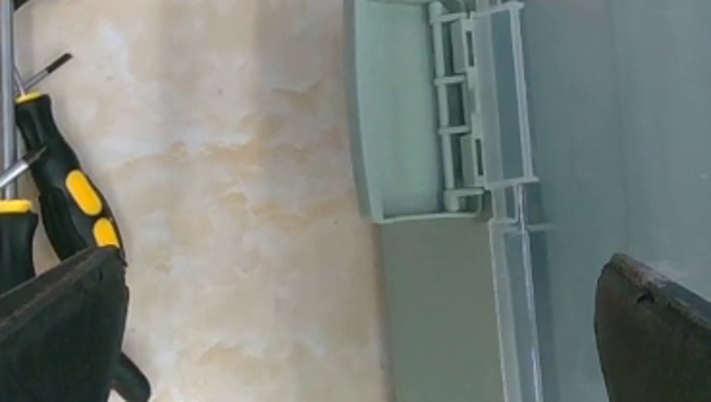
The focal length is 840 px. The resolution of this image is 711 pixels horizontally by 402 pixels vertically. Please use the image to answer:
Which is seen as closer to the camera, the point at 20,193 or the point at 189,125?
the point at 20,193

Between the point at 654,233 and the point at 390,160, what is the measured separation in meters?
0.10

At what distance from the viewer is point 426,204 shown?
1.088ft

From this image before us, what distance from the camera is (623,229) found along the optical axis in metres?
0.30

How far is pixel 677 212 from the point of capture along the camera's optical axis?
28.5 centimetres

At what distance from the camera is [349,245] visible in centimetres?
41.6

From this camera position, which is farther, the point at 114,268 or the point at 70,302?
the point at 114,268

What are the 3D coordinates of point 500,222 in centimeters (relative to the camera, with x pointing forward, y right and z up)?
(32.9, 5.7, -0.8)

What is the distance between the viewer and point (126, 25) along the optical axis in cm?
36.4

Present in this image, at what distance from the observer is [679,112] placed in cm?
28.2

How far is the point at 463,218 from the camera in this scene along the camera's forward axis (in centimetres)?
33.9

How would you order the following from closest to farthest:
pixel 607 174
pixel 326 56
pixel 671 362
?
1. pixel 671 362
2. pixel 607 174
3. pixel 326 56

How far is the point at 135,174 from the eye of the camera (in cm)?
36.2

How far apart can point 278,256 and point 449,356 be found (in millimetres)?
93

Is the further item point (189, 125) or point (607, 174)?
point (189, 125)

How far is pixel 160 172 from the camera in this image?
1.207 feet

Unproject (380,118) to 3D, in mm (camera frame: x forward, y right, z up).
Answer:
(322, 10, 32)

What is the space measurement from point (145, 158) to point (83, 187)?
0.04 metres

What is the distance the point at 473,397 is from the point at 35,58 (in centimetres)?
23.2

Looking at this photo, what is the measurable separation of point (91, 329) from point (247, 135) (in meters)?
0.26

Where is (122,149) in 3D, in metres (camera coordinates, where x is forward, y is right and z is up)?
(0.359, -0.101, 0.023)

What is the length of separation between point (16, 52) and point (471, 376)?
23.2 centimetres

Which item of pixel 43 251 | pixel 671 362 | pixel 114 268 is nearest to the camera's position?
pixel 671 362
